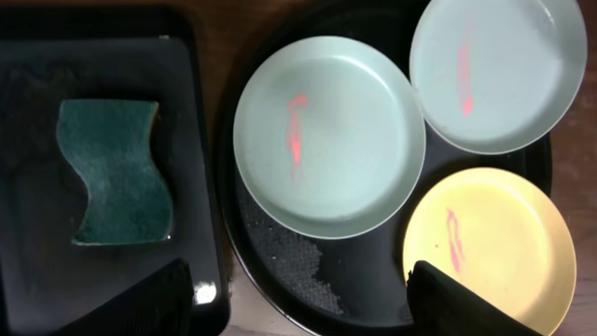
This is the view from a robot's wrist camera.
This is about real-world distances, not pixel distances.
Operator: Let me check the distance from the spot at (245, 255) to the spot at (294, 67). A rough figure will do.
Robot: Approximately 0.18 m
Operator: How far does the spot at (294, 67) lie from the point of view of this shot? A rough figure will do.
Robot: Approximately 0.28 m
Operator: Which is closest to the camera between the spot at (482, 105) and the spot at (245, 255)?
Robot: The spot at (245, 255)
